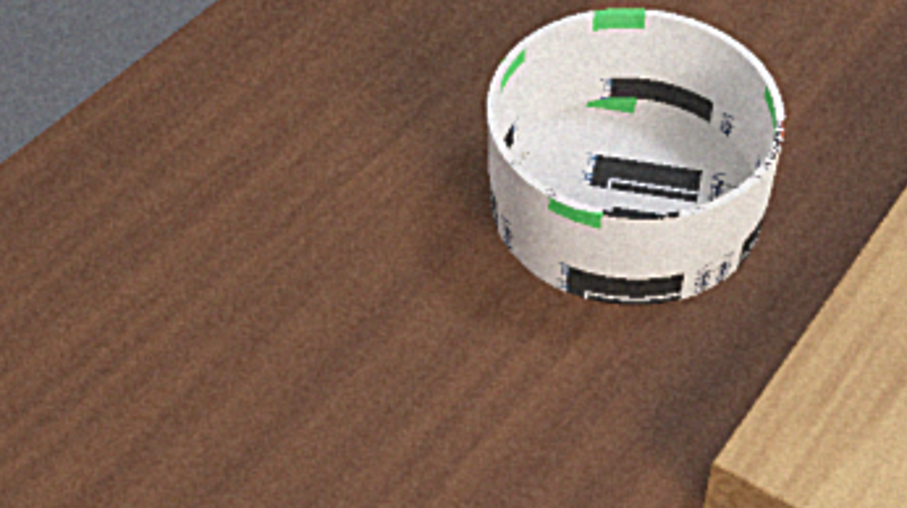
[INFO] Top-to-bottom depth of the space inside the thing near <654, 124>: 3.2 cm
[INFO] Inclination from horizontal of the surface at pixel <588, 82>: 88°
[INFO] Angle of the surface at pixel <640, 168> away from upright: 90°
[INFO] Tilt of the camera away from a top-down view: 40°
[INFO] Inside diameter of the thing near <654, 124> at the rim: 7.5 cm
